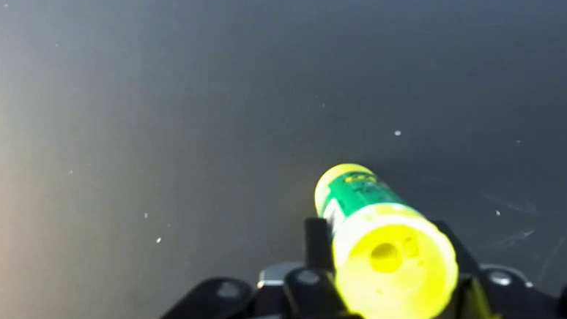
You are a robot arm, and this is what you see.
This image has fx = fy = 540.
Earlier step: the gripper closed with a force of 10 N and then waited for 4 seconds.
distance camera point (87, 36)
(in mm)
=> 242
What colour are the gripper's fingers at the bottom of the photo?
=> Mostly black
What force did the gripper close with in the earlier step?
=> The gripper closed with a force of 10 N.
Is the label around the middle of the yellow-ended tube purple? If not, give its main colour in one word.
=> Green
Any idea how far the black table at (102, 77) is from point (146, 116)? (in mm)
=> 26
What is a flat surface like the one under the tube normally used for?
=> It is normally used for putting things down on and working on.
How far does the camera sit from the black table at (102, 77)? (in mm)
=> 244
